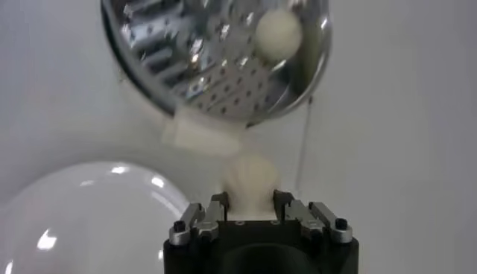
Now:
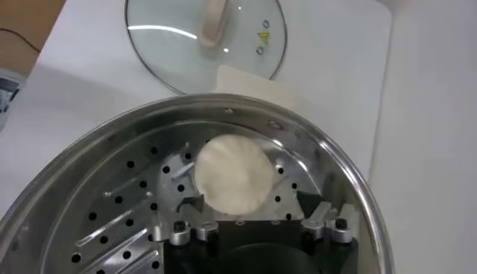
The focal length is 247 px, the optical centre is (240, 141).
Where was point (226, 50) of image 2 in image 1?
out of view
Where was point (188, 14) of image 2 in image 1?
out of view
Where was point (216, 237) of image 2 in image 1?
on the gripper
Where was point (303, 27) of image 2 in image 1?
out of view
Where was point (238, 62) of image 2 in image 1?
out of view
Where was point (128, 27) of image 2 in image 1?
out of view
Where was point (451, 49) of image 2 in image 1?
out of view
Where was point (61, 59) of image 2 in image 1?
out of view
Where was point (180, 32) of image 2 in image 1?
out of view
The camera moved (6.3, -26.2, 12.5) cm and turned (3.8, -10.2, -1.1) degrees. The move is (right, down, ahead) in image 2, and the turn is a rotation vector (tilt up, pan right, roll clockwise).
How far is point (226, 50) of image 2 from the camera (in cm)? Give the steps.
In image 1: out of view, so can't triangulate
Depth: about 43.7 cm
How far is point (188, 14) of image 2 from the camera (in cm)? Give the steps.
In image 1: out of view, so can't triangulate
Depth: about 43.1 cm
